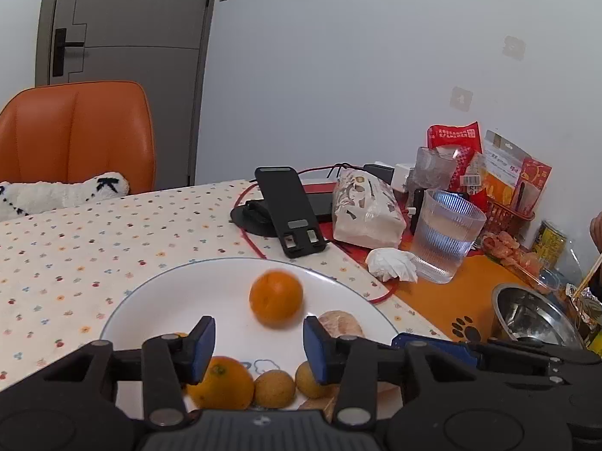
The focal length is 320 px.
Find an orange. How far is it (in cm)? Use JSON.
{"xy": [276, 291], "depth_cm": 23.8}
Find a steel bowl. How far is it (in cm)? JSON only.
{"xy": [522, 312], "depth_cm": 27.8}
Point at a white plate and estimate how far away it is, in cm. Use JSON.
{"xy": [172, 300], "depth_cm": 23.4}
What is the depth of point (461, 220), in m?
0.32
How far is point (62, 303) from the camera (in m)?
0.24
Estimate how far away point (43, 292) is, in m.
0.25
